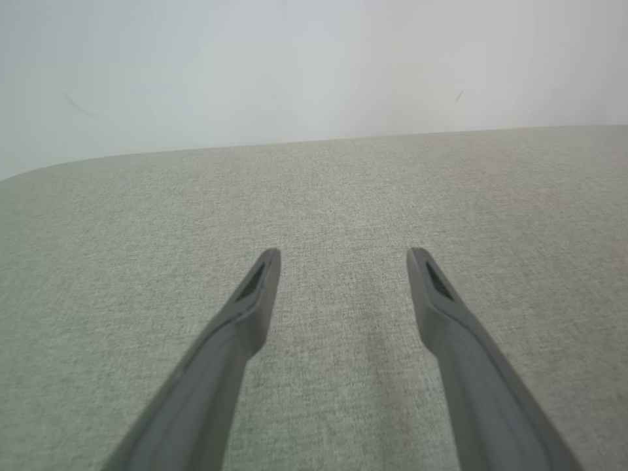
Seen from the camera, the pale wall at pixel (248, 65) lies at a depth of 42 cm.
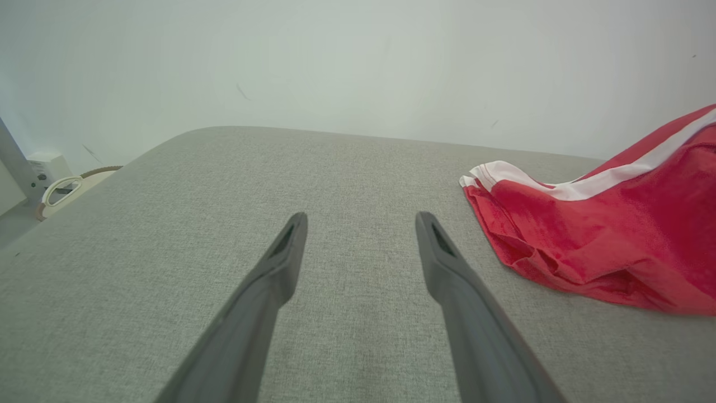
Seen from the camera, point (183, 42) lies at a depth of 54 cm.
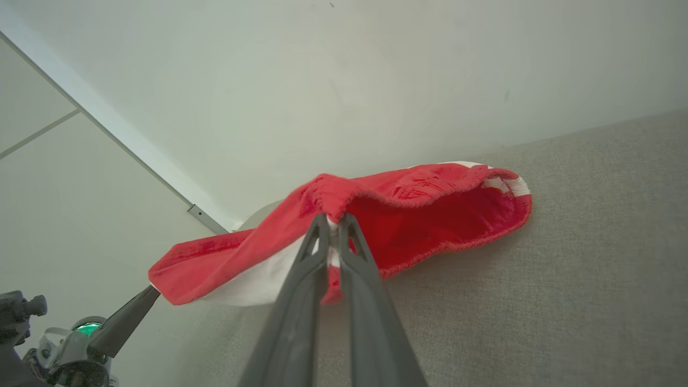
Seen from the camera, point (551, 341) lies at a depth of 12 cm.
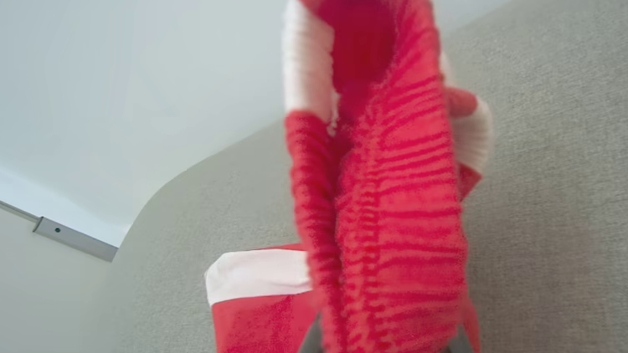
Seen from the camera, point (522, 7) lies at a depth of 26 cm.
